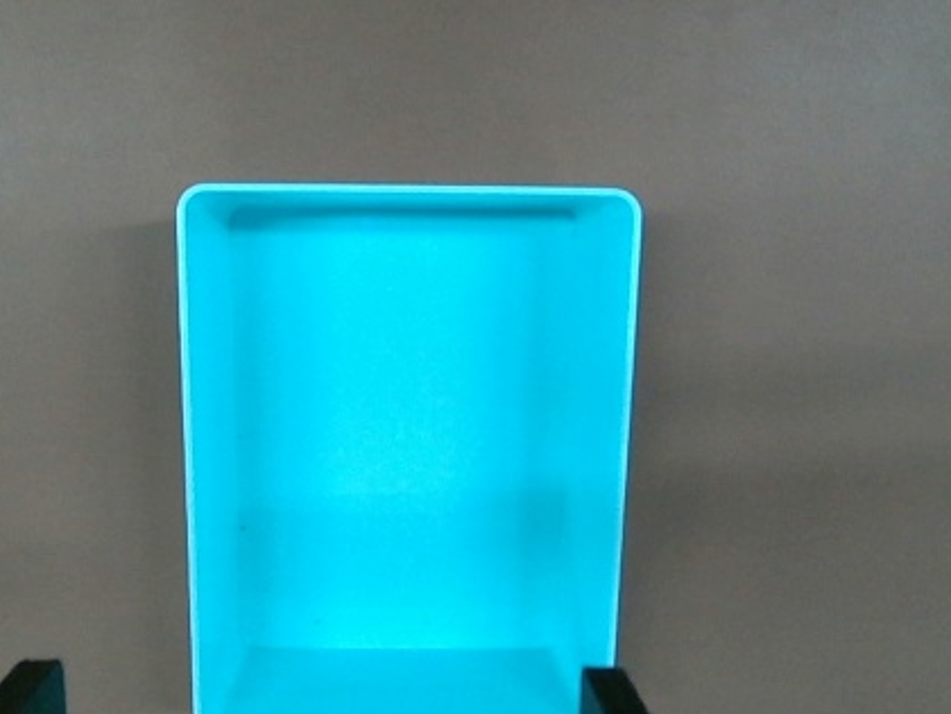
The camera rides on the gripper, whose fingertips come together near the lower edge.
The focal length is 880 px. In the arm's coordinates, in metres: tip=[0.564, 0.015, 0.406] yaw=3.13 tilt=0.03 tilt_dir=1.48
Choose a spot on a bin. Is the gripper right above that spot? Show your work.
Bin: pixel (410, 477)
Spot straight below the gripper: (366, 367)
Gap right in the image ~ 0.027 m
Gap up in the image ~ -0.072 m
Image right, in the arm's axes = (cos(yaw), sin(yaw)) = (cos(3.13), sin(3.13)) = (-1.000, 0.012)
Image up, in the arm's axes = (-sin(yaw), cos(yaw)) = (-0.012, -1.000)
Move = gap right * image right + gap up * image up = 0.027 * (-1.000, 0.012) + (-0.072) * (-0.012, -1.000) = (-0.026, 0.072) m
New position = tip + move = (0.564, 0.015) + (-0.026, 0.072) = (0.538, 0.087) m
Distance to move = sqrt((-0.026)**2 + 0.072**2) = 0.077 m
Lined up (within 0.02 m)? 0.077 >= 0.02, so no
